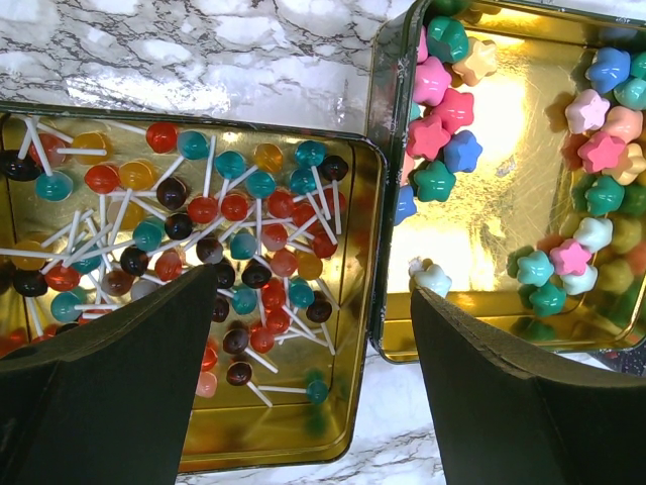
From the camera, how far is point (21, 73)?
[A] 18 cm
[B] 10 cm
[A]
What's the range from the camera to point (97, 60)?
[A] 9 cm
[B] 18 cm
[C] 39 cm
[B]
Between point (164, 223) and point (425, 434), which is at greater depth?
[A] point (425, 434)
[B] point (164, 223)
[A]
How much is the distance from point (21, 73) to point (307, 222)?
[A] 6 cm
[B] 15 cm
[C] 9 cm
[B]
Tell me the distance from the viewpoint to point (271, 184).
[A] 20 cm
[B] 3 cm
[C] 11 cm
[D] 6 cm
[A]
